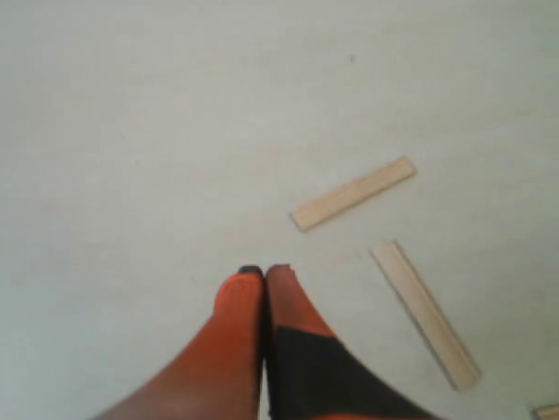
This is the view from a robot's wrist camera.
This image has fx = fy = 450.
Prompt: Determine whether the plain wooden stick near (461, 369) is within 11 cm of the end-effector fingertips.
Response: No

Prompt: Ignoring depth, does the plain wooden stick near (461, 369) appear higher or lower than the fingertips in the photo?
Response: Lower

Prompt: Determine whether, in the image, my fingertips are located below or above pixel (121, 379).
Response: Above

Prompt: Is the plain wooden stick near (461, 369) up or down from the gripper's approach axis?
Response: Down

